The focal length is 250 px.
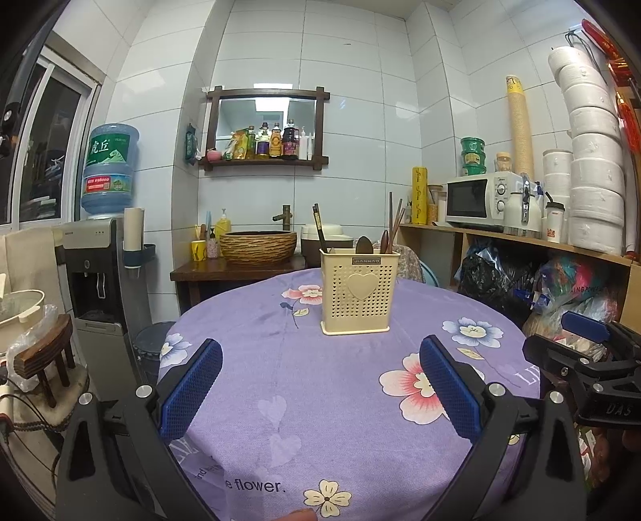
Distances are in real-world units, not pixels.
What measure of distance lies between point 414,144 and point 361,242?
1.471 m

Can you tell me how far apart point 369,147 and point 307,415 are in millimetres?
1567

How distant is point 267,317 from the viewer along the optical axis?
0.514 metres

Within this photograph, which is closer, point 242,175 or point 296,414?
point 296,414

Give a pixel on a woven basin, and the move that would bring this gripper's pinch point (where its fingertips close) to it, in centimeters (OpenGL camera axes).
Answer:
(259, 247), offset (-26.2, 12.7, -88.4)

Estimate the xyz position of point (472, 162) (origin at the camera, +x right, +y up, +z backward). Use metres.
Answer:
(0.793, 0.556, -1.026)

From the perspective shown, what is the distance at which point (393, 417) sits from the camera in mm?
238

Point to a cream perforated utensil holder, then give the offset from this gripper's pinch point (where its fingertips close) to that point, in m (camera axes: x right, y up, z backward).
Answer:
[357,291], offset (0.065, -0.005, -0.304)

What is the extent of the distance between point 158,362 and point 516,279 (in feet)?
4.506

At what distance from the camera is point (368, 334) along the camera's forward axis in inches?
17.60

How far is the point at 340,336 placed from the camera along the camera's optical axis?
0.445m

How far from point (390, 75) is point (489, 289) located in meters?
1.612

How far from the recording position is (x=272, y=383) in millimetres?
302

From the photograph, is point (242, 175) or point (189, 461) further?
point (242, 175)

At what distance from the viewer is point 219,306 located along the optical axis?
0.557 meters

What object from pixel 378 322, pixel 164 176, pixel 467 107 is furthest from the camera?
pixel 467 107

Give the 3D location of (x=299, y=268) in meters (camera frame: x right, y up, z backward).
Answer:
(-0.090, 0.001, -1.036)

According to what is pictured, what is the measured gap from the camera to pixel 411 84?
1.388 meters

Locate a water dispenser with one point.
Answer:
[100,261]

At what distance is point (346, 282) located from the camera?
1.404 ft

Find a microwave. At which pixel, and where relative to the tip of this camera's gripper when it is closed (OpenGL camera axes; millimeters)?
[479, 198], offset (738, 362, -814)
